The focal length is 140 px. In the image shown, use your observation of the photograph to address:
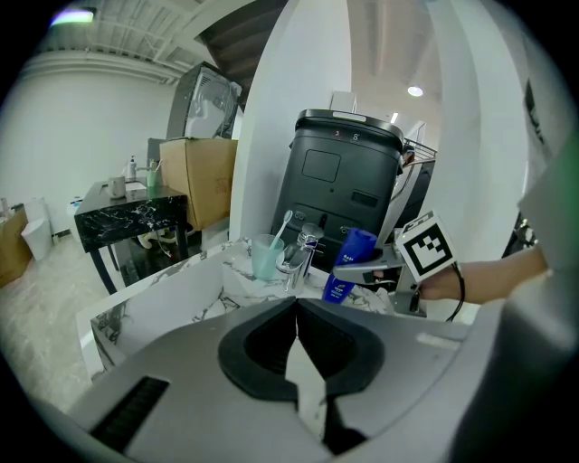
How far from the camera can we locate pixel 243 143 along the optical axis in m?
0.60

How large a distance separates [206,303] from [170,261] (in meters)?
0.85

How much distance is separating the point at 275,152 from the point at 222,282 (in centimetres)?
75.0

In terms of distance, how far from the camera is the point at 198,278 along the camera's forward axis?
0.28 meters

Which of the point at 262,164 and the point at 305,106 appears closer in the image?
the point at 262,164

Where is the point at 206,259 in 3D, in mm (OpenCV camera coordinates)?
(-202, 71, 293)

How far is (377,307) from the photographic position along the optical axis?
267mm

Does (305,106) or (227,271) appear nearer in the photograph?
(227,271)

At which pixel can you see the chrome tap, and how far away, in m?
[304, 249], 0.244 m

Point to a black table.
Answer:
(137, 213)

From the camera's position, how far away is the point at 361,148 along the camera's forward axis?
48.1 centimetres

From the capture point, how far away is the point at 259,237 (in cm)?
33.4

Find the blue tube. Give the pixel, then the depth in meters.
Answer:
(356, 246), 0.219 meters

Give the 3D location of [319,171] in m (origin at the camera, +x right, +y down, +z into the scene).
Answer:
(0.126, -0.261, 0.569)

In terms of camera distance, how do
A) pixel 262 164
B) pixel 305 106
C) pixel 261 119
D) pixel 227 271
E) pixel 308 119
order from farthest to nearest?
1. pixel 305 106
2. pixel 262 164
3. pixel 261 119
4. pixel 308 119
5. pixel 227 271

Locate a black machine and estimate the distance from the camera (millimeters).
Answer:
[348, 180], 534 millimeters

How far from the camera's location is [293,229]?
2.258 feet

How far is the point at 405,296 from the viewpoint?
0.16 metres

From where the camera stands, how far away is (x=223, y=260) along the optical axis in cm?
35.0

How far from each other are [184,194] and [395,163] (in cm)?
99.9

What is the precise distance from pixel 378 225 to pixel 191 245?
1.50m
